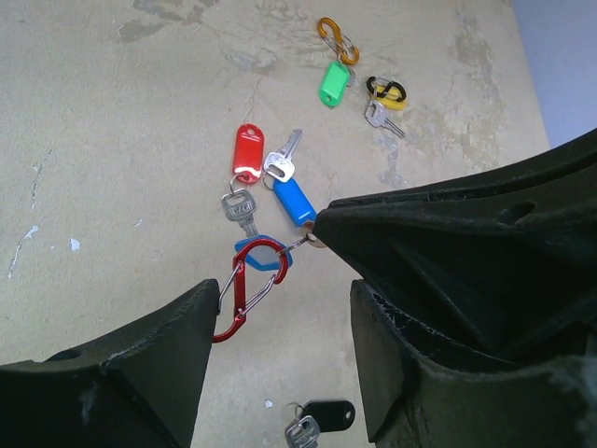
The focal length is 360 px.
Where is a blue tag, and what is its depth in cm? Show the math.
Position in the image: (297, 205)
Edge pixels: (282, 182), (307, 220)
Apparent span = sqrt((307 - 282)**2 + (220 - 182)**2) = 45 px
Physical span ~ 3.6 cm
Distance = focal length * physical span / apparent span = 360 * 3.6 / 45 = 28.8 cm
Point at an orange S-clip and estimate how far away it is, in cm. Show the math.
Position in the image: (340, 44)
Edge pixels: (320, 20), (355, 63)
Apparent span = sqrt((355 - 320)**2 + (63 - 20)**2) = 55 px
Physical span ~ 5.1 cm
Distance = focal length * physical span / apparent span = 360 * 5.1 / 55 = 33.4 cm
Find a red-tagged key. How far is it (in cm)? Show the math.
Position in the image: (247, 162)
Edge pixels: (235, 151), (262, 155)
Apparent span = sqrt((262 - 235)**2 + (155 - 151)**2) = 27 px
Physical span ~ 2.1 cm
Distance = focal length * physical span / apparent span = 360 * 2.1 / 27 = 28.0 cm
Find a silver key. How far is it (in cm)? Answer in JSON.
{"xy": [376, 117], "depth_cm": 35.5}
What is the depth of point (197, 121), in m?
0.26
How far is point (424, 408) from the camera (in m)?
0.06
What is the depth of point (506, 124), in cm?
48.9
